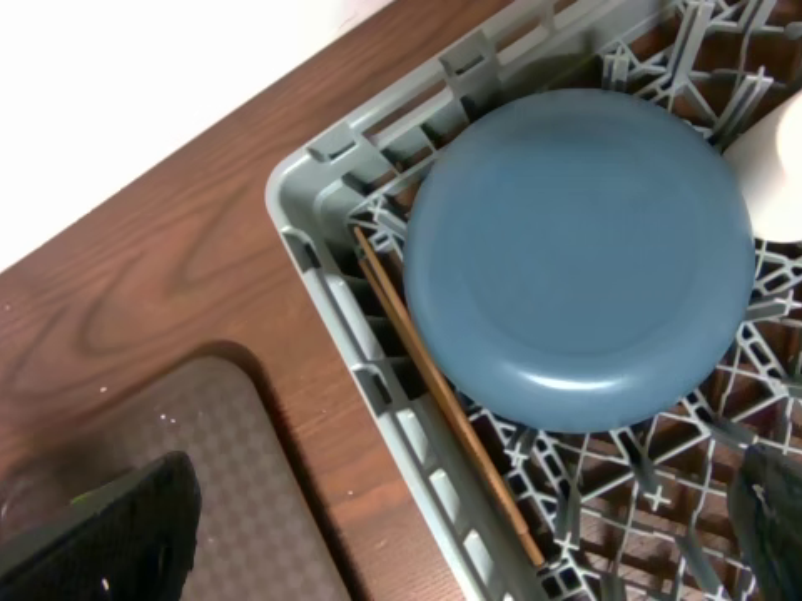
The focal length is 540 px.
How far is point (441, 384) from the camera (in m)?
0.369
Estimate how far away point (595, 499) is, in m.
0.355
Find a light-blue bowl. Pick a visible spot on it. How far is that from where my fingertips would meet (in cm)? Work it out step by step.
Where the fingertips would meet: pixel (455, 497), depth ≈ 9.5 cm
Light-blue bowl: pixel (582, 247), depth ≈ 27.1 cm
Forward = object depth - fingertip depth = 27.1 - 9.5 = 17.6 cm
Right of the fingertips ≈ 6.3 cm
Down from the fingertips ≈ -6.0 cm
Distance = √(forward² + right² + down²) = √(17.6² + 6.3² + (-6.0)²) = 19.6 cm
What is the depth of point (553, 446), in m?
0.359
